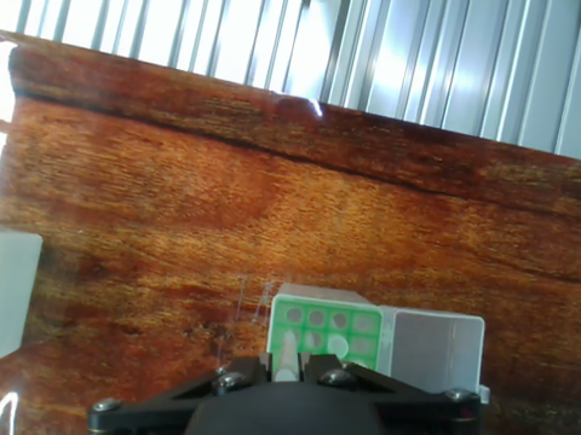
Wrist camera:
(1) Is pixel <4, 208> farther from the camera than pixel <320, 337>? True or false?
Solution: True.
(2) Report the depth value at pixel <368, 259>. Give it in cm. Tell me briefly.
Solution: Around 55.8 cm.
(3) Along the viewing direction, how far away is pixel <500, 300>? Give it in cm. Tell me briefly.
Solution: That's 55.7 cm.
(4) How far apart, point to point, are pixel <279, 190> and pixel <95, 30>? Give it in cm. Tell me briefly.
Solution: Close to 25.0 cm.
